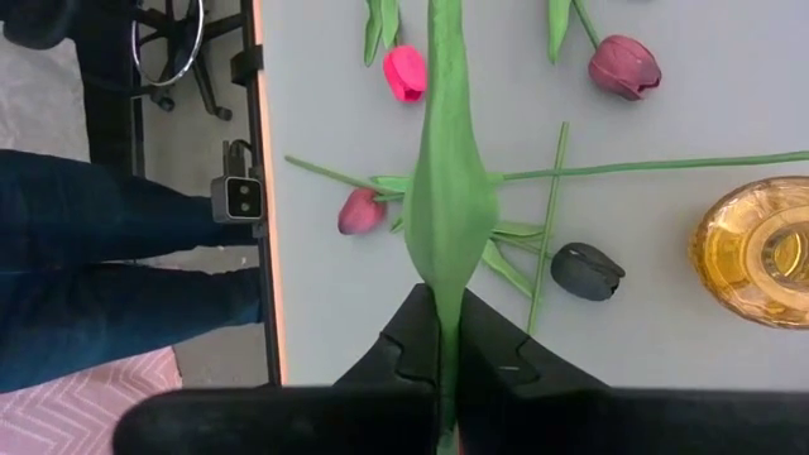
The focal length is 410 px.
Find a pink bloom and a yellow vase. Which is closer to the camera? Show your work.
Pink bloom: at (625, 70), depth ~ 25.9 cm
Yellow vase: at (748, 252), depth ~ 17.9 cm
Compare the depths: 17.9 < 25.9
Answer: yellow vase
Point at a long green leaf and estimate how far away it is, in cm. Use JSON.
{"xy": [450, 197], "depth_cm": 8.4}
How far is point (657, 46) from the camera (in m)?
0.274
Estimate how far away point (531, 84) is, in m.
0.313
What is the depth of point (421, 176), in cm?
8.8
